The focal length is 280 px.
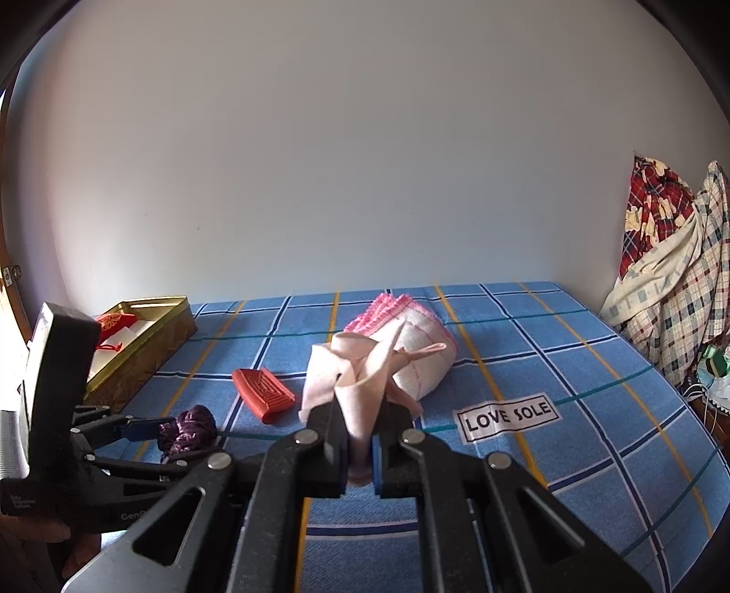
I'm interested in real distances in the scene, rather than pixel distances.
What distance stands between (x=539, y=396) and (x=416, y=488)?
0.672 feet

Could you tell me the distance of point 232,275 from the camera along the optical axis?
0.435 meters

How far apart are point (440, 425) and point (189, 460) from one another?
0.183m

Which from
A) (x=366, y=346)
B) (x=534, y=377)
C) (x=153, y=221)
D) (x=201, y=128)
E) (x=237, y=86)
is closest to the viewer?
(x=366, y=346)

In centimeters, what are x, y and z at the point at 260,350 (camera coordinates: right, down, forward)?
(-11.3, 4.5, 31.1)

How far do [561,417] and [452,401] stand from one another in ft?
0.334

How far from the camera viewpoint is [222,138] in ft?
1.095

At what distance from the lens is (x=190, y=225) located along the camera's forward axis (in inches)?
15.51

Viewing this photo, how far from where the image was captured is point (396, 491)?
0.213ft

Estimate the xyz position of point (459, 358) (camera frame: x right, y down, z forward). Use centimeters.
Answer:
(10.5, 4.7, 26.9)

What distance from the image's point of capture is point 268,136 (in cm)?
33.8

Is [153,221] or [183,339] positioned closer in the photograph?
[183,339]

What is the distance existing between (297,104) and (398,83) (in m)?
0.150

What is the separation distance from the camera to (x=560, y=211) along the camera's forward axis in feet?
1.240

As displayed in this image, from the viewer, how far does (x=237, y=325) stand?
37.2 cm

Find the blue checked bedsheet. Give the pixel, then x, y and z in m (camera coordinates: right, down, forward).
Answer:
(570,365), at (0.228, 0.057, 0.229)

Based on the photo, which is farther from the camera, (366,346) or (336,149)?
(336,149)

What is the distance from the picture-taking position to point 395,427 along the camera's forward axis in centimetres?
8.8
